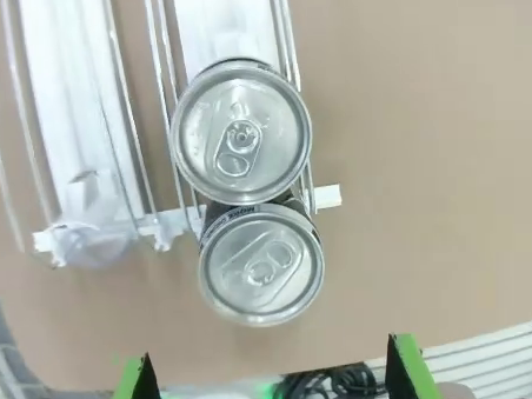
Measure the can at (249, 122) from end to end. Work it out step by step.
True span ~ 5.5 cm
Edges: (195, 189), (285, 80)
Span in the image = sqrt((285 - 195)**2 + (189 - 80)**2) = 141 px
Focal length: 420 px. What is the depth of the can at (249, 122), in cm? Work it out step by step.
Depth = focal length * true span / span in the image = 420 * 5.5 / 141 = 16.4 cm
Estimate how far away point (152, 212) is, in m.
0.317
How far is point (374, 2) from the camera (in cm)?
27.0
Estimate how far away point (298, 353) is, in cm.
37.8
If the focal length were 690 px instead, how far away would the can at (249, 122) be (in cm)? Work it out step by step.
Depth = focal length * true span / span in the image = 690 * 5.5 / 141 = 26.9 cm
